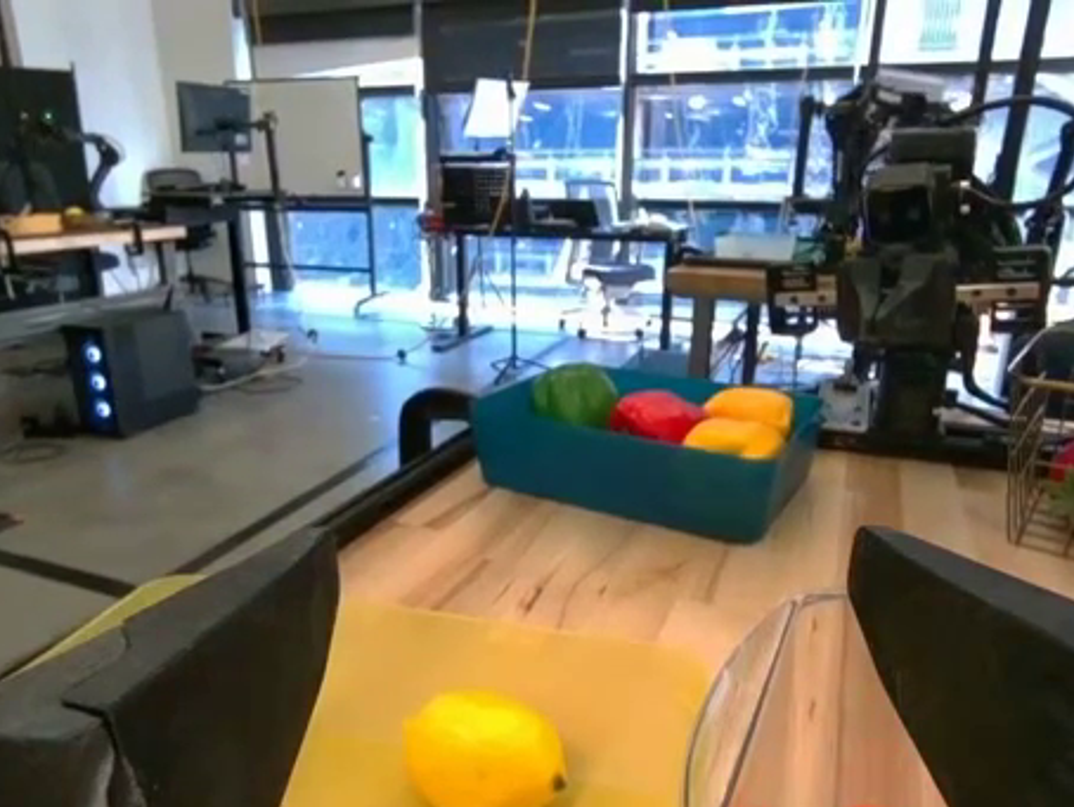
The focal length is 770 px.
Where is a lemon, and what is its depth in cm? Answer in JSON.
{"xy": [481, 744], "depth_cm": 28.7}
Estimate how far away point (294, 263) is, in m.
5.542
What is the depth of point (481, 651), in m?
0.325
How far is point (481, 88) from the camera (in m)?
4.318
